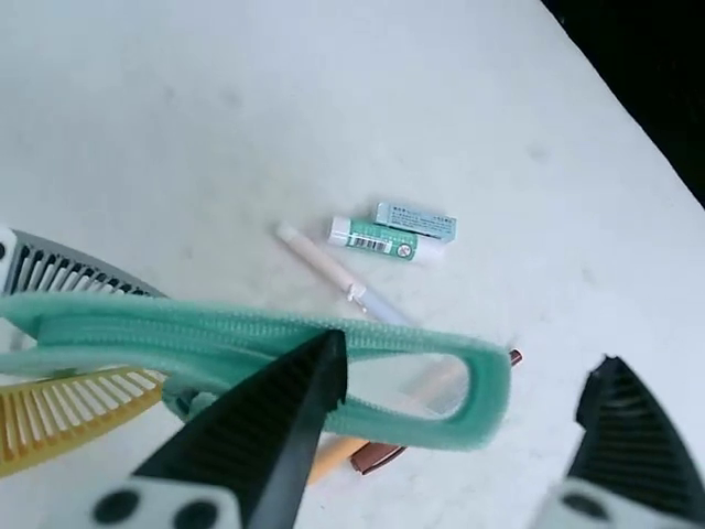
How far is the pale pen from where the picture was taken?

about 0.321 meters

Where in the image can you see the brown-and-orange pen?

(376, 453)

Give the depth of the glue stick relative to the camera.

about 0.324 meters

How much deeper does the surface at (77, 166) sit in the image than the surface at (90, 353)?

about 0.157 meters

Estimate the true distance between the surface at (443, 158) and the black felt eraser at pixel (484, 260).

no black felt eraser visible

Estimate how far from the lens the surface at (514, 413) is.

about 0.337 meters

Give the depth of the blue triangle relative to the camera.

not found

